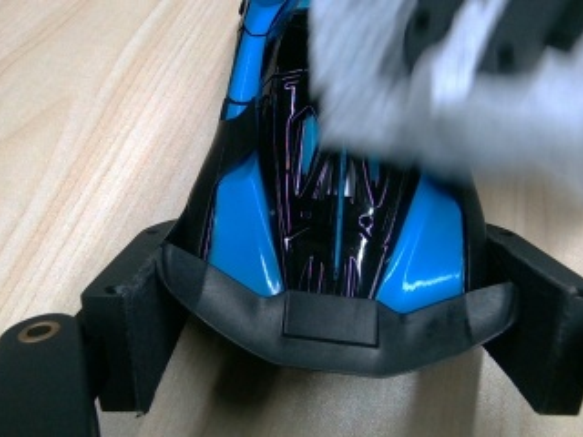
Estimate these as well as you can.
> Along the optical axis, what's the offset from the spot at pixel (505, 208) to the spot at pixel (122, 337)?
-54mm
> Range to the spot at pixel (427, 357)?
62mm
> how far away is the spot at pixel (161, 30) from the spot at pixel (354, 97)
109mm
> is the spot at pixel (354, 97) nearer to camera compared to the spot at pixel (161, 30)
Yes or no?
yes
